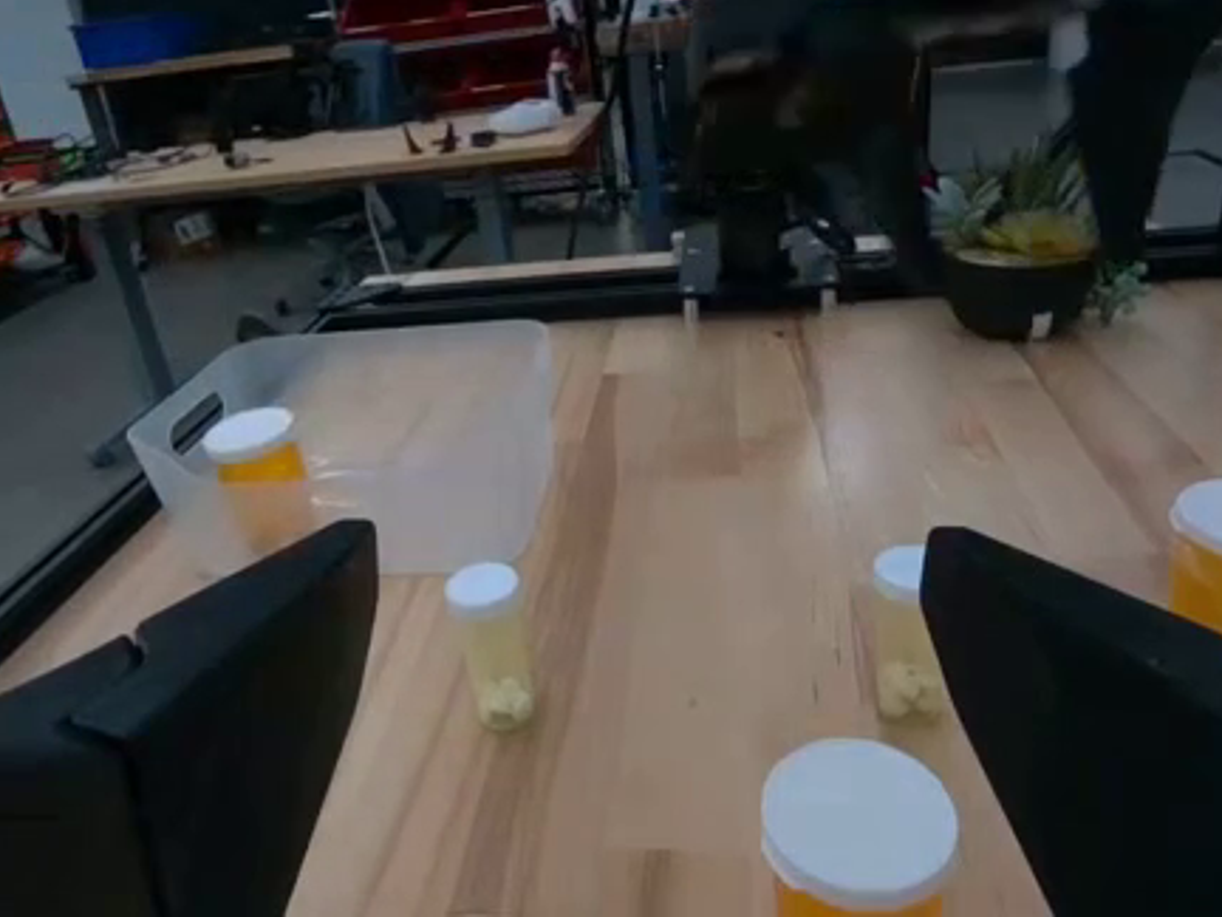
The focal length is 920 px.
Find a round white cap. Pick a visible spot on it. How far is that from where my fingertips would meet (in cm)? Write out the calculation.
Where the fingertips would meet: pixel (671, 577), depth ≈ 11.0 cm
Round white cap: pixel (250, 434), depth ≈ 44.9 cm
Forward = object depth - fingertip depth = 44.9 - 11.0 = 33.9 cm
Right of the fingertips ≈ -17.5 cm
Down from the fingertips ≈ -1.0 cm
Straight-line distance = √(forward² + right² + down²) = √(33.9² + (-17.5)² + (-1.0)²) = 38.2 cm
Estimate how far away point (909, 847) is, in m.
0.207
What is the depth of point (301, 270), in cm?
403.7
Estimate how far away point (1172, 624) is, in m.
0.079
